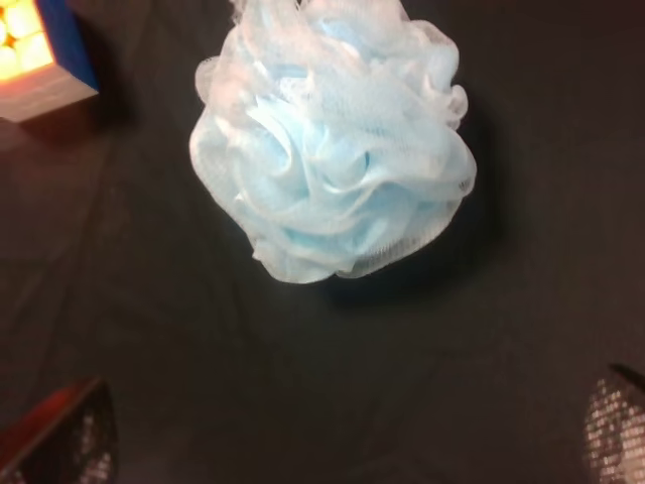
The picture puts the spot at [215, 469] at a depth of 15 inches.
The distance between the camera and the spot at [182, 69] comes out to 15 inches.
The z-distance from the camera to the spot at [494, 98] is 15 inches.
A string stretched from the spot at [201, 329] to the spot at [182, 69] would measure 6 inches.
